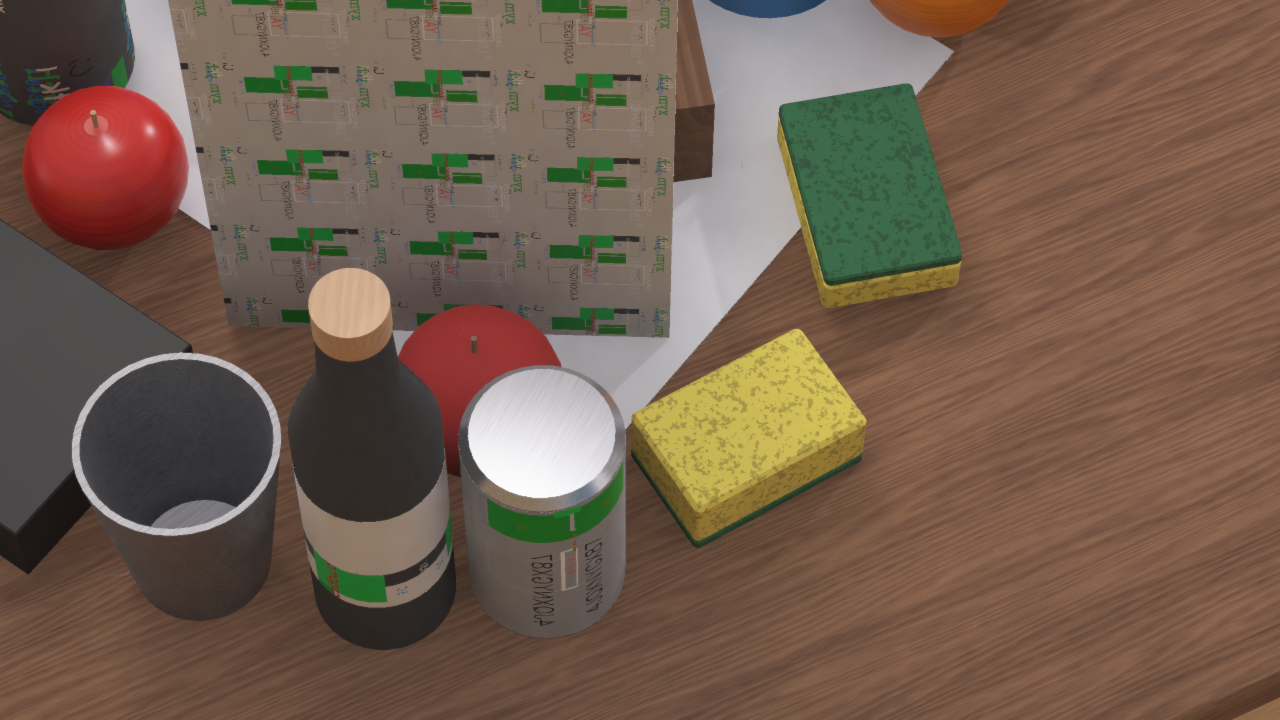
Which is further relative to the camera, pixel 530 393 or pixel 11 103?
pixel 11 103

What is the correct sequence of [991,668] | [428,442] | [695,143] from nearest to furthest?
1. [428,442]
2. [991,668]
3. [695,143]

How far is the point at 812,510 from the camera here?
151.5 centimetres

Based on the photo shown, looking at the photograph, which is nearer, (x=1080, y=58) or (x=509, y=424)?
(x=509, y=424)

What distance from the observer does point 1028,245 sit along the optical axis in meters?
1.582

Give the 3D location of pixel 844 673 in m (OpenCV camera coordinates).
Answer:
(0.085, 0.131, 1.476)

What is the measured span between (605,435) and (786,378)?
0.138 metres

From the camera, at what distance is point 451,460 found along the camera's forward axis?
148.1 centimetres

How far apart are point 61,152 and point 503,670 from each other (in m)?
0.296

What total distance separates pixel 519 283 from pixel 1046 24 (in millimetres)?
297

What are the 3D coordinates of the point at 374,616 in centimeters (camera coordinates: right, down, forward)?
(-10.9, 10.5, 145.3)

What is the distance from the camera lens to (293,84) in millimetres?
1394

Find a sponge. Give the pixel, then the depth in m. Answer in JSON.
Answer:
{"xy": [868, 195], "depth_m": 1.563}

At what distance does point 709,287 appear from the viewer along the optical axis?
156.9cm

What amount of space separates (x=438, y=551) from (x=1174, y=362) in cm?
34.6

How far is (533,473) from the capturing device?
4.542ft

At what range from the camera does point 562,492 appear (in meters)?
1.380

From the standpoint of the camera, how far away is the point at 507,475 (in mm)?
1384
